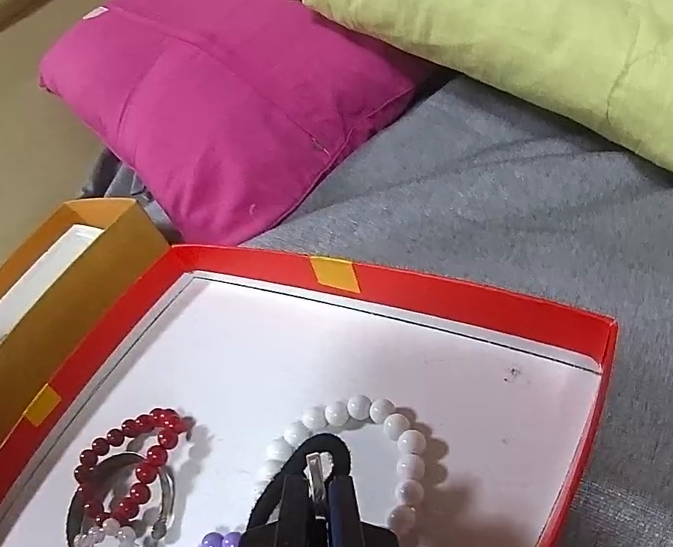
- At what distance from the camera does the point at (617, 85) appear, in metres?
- 0.219 metres
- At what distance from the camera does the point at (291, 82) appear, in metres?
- 0.336 metres
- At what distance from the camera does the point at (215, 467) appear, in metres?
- 0.176 metres
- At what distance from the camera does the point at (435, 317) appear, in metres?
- 0.188 metres
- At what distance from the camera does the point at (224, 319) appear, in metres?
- 0.253 metres
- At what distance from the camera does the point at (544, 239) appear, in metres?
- 0.228 metres
